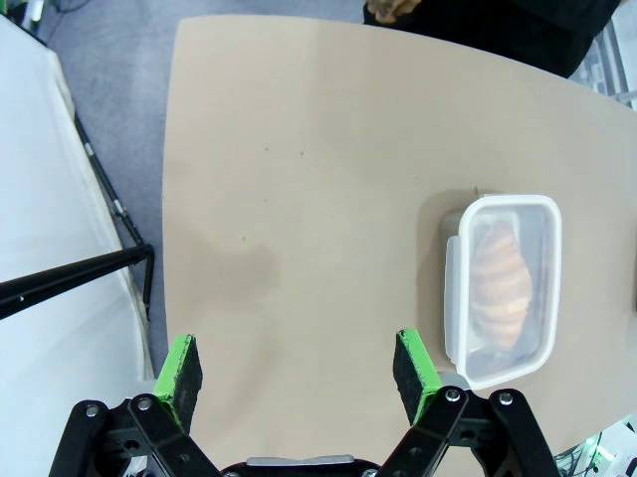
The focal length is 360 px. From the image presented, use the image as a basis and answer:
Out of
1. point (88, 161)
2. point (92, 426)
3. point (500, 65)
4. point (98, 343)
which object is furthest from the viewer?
point (88, 161)

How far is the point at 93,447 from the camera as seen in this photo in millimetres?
74

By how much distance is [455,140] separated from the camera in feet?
1.154

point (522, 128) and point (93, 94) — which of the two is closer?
point (522, 128)

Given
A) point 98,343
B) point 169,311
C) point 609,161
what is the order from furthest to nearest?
point 98,343 → point 609,161 → point 169,311

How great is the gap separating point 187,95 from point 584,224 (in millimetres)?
506

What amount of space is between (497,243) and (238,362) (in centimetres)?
29.7

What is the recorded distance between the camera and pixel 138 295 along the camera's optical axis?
44.37 inches

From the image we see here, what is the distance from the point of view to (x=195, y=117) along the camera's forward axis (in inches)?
12.34

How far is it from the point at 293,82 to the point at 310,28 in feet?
0.216

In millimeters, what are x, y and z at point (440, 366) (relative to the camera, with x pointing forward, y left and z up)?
(373, -146, -135)

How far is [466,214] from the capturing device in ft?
1.038

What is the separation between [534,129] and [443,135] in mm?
138

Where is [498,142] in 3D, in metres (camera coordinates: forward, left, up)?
(0.360, -0.212, 0.117)

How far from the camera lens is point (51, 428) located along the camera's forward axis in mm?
525

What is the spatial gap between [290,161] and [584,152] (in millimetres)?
399

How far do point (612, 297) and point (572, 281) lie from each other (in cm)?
11.8

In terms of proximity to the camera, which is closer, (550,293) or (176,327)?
(176,327)

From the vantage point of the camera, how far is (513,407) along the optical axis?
0.088 m

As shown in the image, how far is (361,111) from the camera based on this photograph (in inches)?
13.20

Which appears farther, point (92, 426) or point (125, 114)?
point (125, 114)

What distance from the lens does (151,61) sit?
43.98 inches

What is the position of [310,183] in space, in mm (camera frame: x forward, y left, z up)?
(334, 1, 59)
